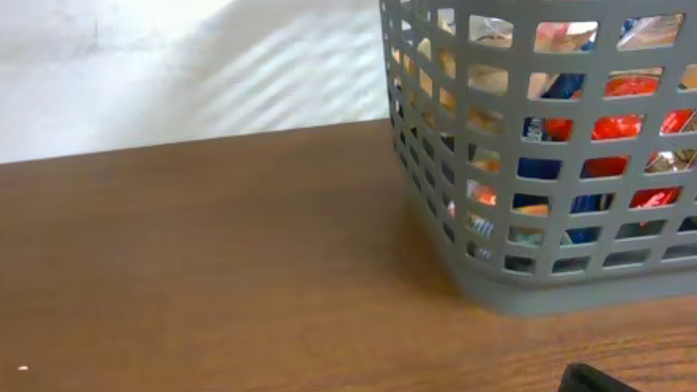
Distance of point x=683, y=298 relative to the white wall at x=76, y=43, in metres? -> 0.591 m
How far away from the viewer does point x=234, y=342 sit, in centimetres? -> 32.9 cm
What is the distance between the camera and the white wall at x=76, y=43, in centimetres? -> 52.9 cm
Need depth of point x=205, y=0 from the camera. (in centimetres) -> 53.6 cm
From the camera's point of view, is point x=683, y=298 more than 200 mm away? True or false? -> true
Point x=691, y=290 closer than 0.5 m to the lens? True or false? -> true
